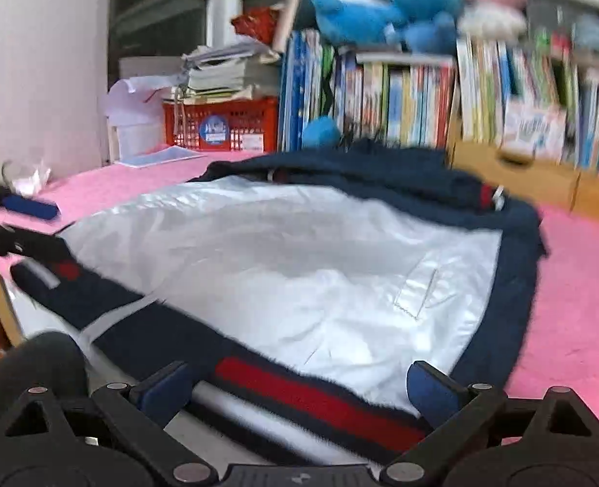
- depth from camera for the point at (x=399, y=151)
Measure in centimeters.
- roughly 64.4 cm
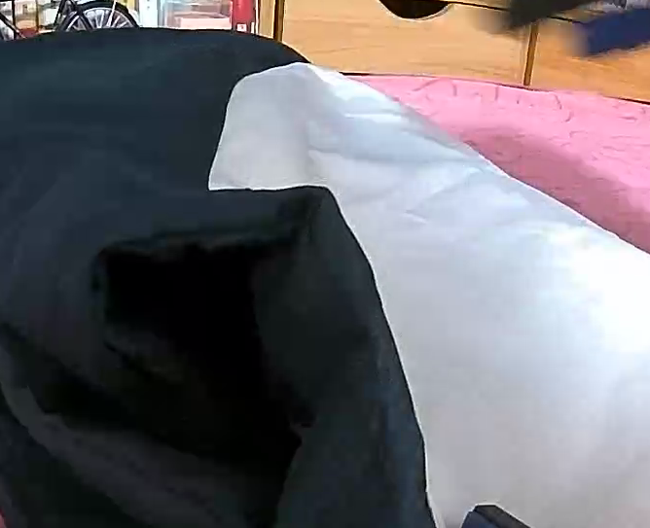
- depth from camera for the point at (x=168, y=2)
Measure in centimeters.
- roughly 54.5 cm
